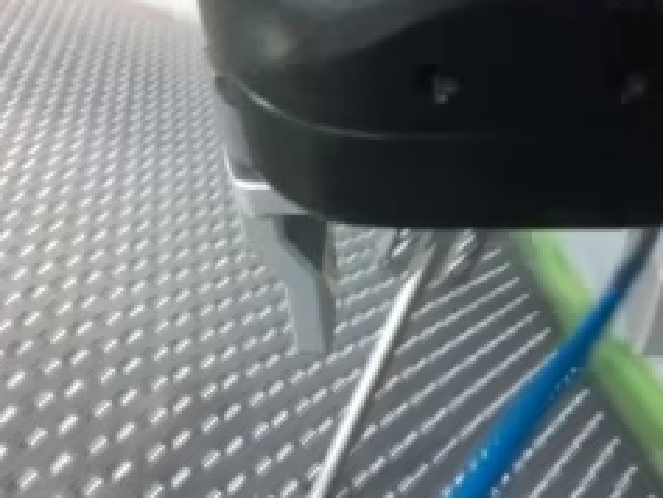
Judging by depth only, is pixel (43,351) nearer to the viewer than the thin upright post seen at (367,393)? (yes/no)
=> no
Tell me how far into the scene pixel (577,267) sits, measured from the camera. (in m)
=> The depth is 0.63 m.
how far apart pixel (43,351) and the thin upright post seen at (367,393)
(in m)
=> roughly 0.14 m
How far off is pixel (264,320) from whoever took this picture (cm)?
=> Its depth is about 41 cm.
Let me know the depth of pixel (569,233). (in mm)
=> Its depth is about 691 mm.
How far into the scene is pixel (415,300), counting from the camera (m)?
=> Somewhere near 0.27 m.
